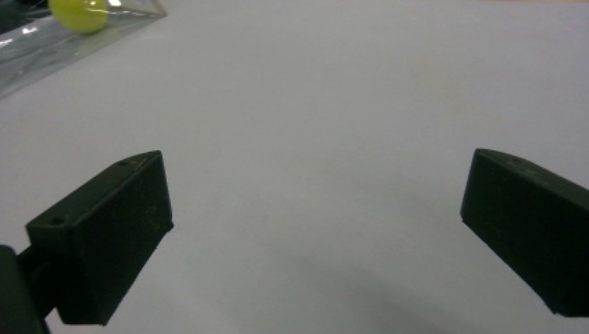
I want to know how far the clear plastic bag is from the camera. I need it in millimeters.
approximately 443 mm
